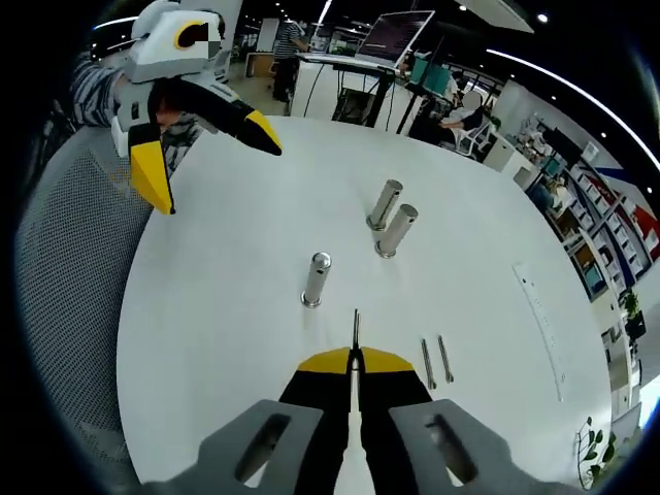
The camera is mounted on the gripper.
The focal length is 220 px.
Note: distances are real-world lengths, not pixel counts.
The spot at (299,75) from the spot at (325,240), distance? My estimate is 197.5 cm.
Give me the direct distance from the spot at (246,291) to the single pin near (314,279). roughly 7.1 cm
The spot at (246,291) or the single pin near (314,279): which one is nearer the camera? The single pin near (314,279) is nearer the lens.
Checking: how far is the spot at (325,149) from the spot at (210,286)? Around 31.0 cm, point to point.
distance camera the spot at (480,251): About 31.1 cm.
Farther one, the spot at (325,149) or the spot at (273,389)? My answer is the spot at (325,149).
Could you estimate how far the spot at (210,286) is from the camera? It's about 17.1 cm away.
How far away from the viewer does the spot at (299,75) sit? The spot at (299,75) sits about 142.6 cm away.
